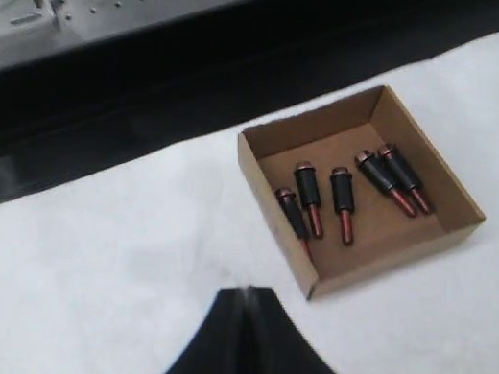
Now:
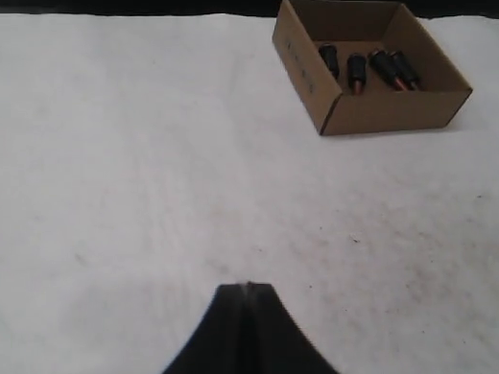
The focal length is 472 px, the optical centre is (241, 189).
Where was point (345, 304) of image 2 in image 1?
out of view
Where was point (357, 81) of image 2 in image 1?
[344, 211]
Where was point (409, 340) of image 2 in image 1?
out of view
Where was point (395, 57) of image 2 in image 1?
[390, 155]
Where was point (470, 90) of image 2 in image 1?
[484, 219]
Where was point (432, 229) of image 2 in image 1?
out of view
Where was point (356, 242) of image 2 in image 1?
out of view
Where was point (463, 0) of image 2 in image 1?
[472, 4]
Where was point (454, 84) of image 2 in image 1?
[461, 205]
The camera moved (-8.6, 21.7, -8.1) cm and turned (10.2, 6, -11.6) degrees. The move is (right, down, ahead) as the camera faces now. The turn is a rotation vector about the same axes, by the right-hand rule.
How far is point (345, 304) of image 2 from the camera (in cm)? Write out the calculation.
Match in image 1: out of view, so can't triangulate
Depth by eye ≈ 34.4 cm
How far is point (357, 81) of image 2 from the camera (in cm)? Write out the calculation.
Match in image 1: (344, 211)
Lens distortion: small
With the camera's turn undone = (344, 211) rotated by (-10.2, -6, 11.6) degrees = (280, 311)
Disparity in y = 311 - 81 = 230 px
Pixels from centre = 311 - 189 = 122 px
Depth = (focal length · move down - pixels from centre · move ahead) / disparity = (472 · 21.7 - 122 · (-8.1)) / 230 = (10242.4 - (-988.2)) / 230 = 11230.6 / 230 = 48.8 cm
